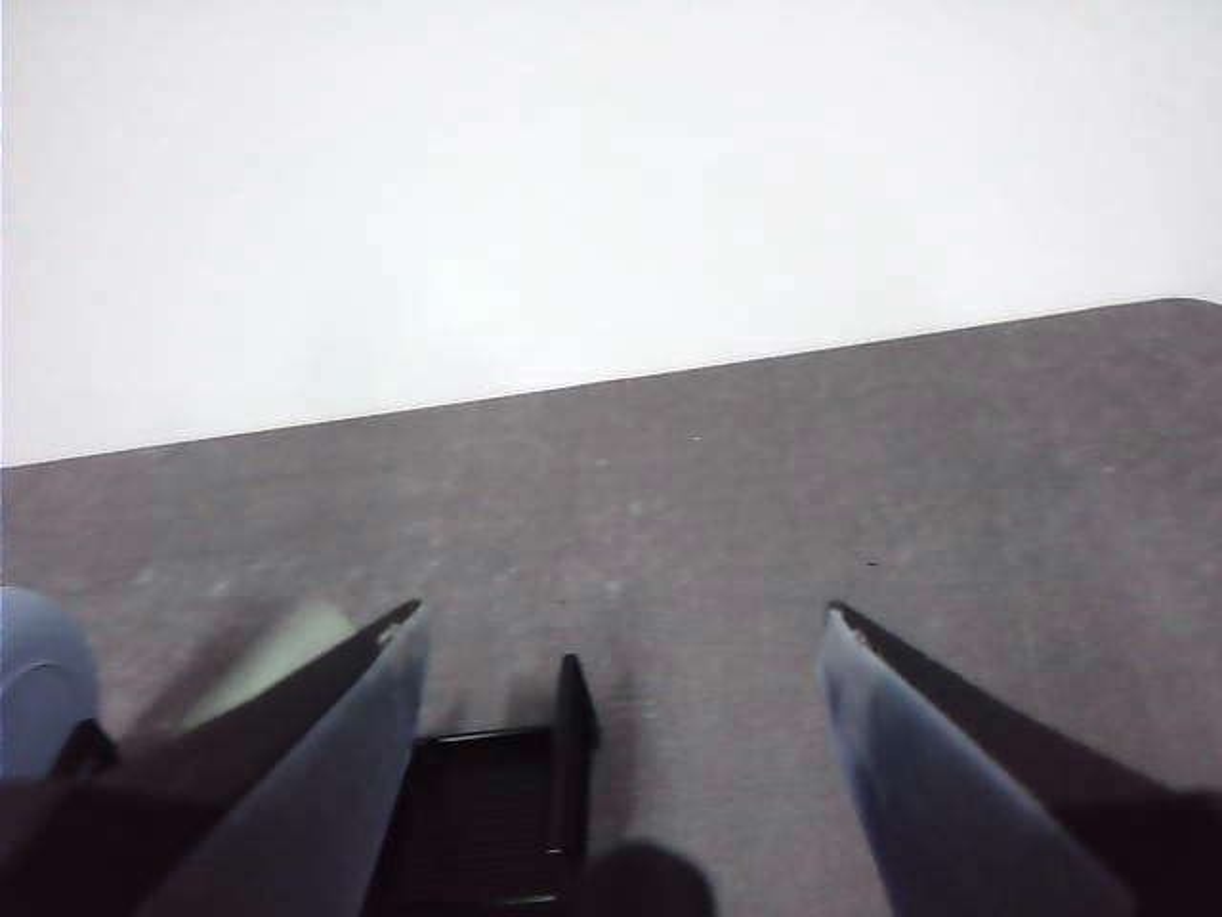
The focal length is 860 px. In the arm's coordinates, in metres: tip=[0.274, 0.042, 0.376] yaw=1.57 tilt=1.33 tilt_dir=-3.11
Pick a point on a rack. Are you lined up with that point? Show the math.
Rack: at (487, 812)
Spot straight below the gripper: below the image
Offset right in the image: about -0.126 m
Offset up in the image: about 0.202 m
Image right, in the arm's axes = (cos(yaw), sin(yaw)) = (cos(1.57), sin(1.57)) = (0.001, 1.000)
Image up, in the arm's axes = (-sin(yaw), cos(yaw)) = (-1.000, 0.001)
Move = offset right * image right + offset up * image up = -0.126 * (0.001, 1.000) + 0.202 * (-1.000, 0.001) = (-0.202, -0.126) m
New position = tip + move = (0.274, 0.042) + (-0.202, -0.126) = (0.072, -0.084) m
Length of the move = sqrt((-0.202)^2 + (-0.126)^2) = 0.238 m
Lined up (within 0.02 m)? 0.238 >= 0.02, so no
